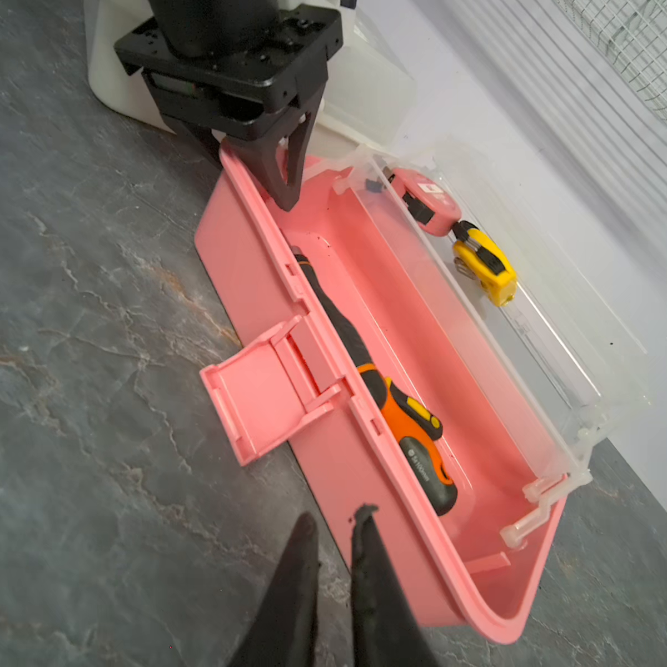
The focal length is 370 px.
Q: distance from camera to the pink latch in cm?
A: 19.1 centimetres.
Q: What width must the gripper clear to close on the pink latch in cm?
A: 6.3 centimetres.
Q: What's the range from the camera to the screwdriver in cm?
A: 24.0 centimetres.
